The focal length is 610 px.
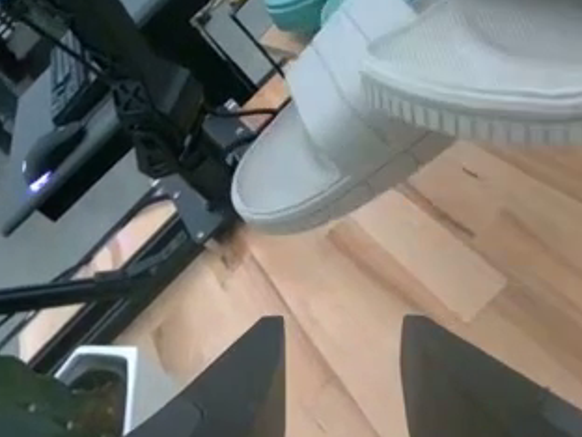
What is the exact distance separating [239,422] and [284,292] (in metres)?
0.48

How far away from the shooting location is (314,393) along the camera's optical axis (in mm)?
458

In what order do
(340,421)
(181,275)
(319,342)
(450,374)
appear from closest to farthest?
(450,374), (340,421), (319,342), (181,275)

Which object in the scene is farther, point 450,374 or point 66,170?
point 66,170

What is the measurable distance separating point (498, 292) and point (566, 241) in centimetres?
5.5

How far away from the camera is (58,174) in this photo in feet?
3.06

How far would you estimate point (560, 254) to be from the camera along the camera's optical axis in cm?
39.9

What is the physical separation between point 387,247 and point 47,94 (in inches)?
34.62

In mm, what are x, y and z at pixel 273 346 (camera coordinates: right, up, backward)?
(-3, -19, -90)

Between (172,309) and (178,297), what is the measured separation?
0.01m

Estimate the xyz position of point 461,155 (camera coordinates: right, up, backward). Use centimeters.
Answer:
(14.4, 5.3, -51.2)

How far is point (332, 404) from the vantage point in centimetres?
44.2

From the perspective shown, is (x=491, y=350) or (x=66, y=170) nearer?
(x=491, y=350)

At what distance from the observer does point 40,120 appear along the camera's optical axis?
108.1cm

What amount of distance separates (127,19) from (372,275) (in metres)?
0.31

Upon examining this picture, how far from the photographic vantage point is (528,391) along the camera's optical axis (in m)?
0.07

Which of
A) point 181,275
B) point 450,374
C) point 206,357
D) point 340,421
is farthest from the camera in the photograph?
point 181,275

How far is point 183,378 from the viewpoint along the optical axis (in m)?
0.57

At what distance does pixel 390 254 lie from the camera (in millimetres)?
495

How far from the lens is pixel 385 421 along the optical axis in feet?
1.33

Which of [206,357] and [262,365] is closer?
[262,365]

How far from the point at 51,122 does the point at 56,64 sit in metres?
0.27

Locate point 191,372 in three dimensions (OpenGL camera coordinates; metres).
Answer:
(-0.093, -0.144, -0.564)
